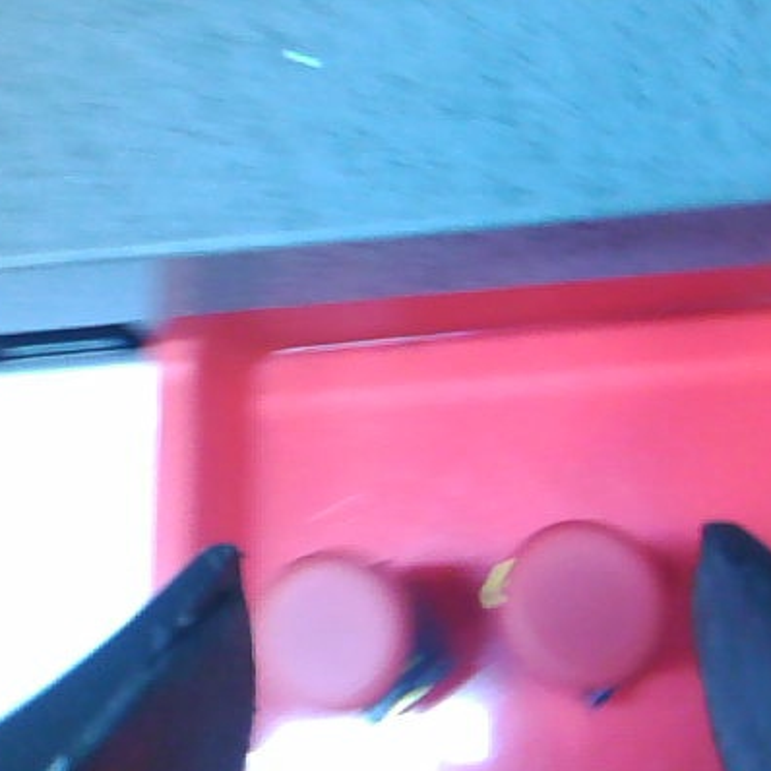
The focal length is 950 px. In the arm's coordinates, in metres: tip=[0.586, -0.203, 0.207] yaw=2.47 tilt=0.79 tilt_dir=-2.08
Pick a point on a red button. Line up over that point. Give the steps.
Red button: at (585, 587)
Where the gripper would land: (556, 680)
Offset right in the picture ≈ 0.008 m
Offset up in the picture ≈ 0.019 m
Picture right, in the arm's axes = (cos(yaw), sin(yaw)) = (cos(2.47), sin(2.47)) = (-0.783, 0.622)
Picture up, in the arm's axes = (-sin(yaw), cos(yaw)) = (-0.622, -0.783)
Move = offset right × picture right + offset up × picture up = 0.008 × (-0.783, 0.622) + 0.019 × (-0.622, -0.783) = (-0.018, -0.010) m
Goal = tip + move = (0.586, -0.203) + (-0.018, -0.010) = (0.568, -0.213) m
Distance to move = √((-0.018)² + (-0.010)²) = 0.021 m
Lined up already (within 0.02 m)? 0.021 ≥ 0.02, so no
